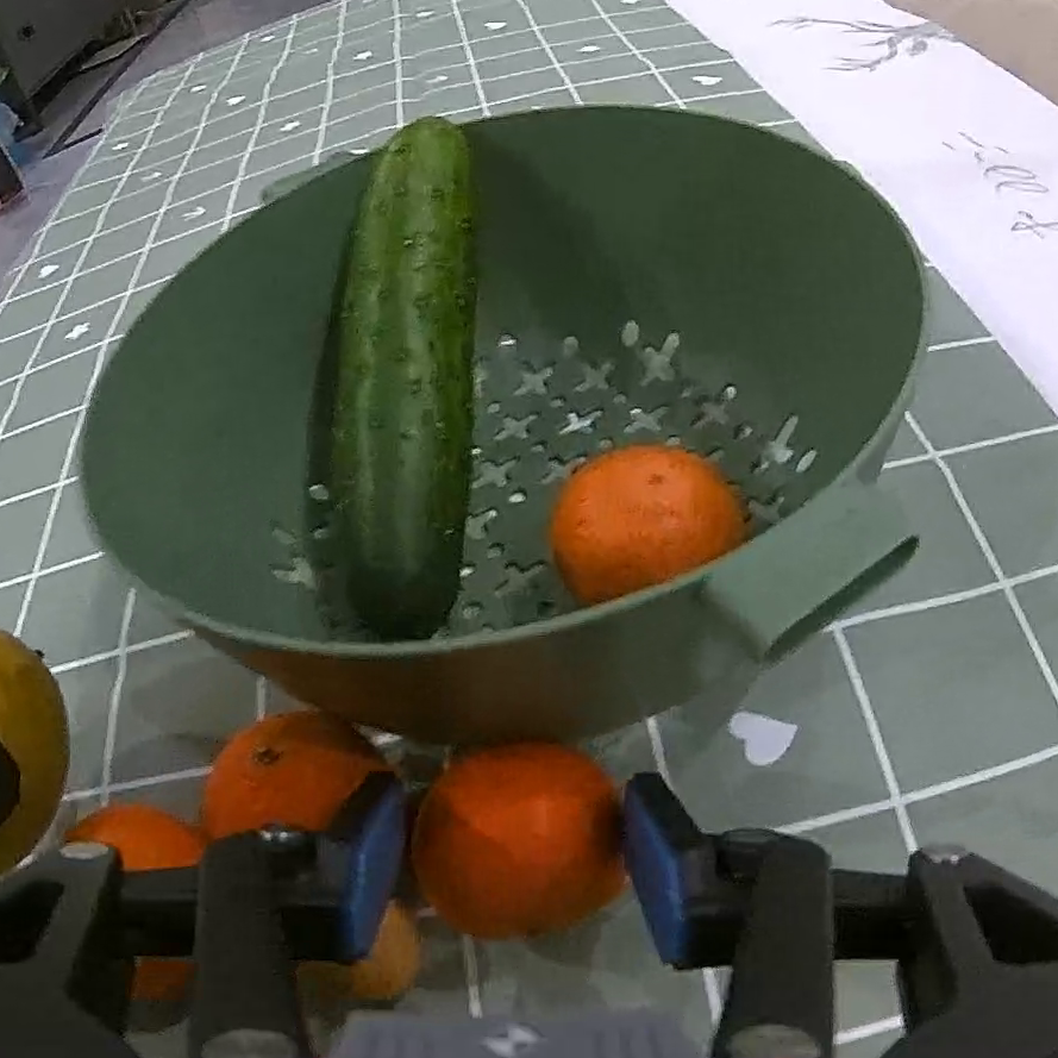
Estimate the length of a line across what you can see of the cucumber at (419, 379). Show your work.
Real size: about 3.5 cm
Opposite edges: (337, 375), (472, 382)
Size in the image = sqrt((472 - 337)^2 + (382 - 375)^2) = 135 px
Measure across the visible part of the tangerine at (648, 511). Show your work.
Real size: about 4.3 cm
Opposite edges: (552, 554), (724, 478)
Size in the image = sqrt((724 - 552)^2 + (554 - 478)^2) = 188 px
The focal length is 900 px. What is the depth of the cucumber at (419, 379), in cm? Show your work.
Distance from the camera = focal length * real size / size in the image = 900 * 3.5 / 135 = 23.3 cm
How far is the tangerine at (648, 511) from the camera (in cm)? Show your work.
Distance from the camera = focal length * real size / size in the image = 900 * 4.3 / 188 = 20.6 cm
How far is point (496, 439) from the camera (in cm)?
27.5
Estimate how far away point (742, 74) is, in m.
0.421
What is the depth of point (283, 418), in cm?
26.0
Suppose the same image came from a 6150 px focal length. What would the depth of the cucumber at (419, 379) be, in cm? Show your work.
Distance from the camera = focal length * real size / size in the image = 6150 * 3.5 / 135 = 159.4 cm
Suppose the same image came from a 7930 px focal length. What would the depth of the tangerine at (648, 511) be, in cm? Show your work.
Distance from the camera = focal length * real size / size in the image = 7930 * 4.3 / 188 = 181.4 cm
